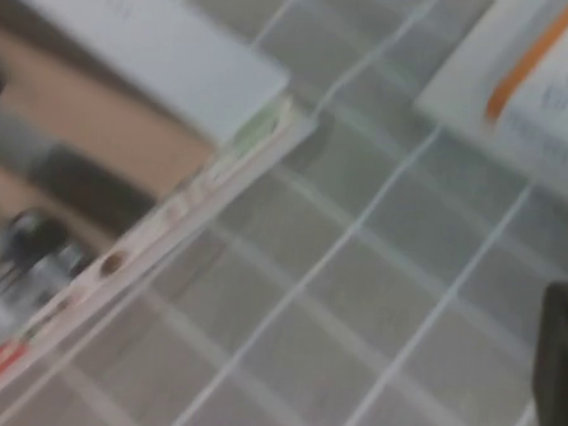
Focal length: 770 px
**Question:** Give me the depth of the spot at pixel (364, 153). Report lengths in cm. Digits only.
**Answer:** 34.3

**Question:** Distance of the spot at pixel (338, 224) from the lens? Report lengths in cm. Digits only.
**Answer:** 32.5

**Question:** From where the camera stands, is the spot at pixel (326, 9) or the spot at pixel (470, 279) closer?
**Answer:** spot at pixel (470, 279)

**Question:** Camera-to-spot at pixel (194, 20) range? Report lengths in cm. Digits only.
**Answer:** 35.1

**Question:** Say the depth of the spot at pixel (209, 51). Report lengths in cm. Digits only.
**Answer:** 34.2

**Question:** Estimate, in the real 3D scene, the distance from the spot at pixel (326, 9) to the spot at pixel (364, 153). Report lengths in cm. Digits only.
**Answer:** 8.8

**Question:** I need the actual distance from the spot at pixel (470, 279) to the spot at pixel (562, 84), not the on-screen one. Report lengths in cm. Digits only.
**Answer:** 10.1

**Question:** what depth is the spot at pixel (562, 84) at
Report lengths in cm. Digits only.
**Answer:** 34.2

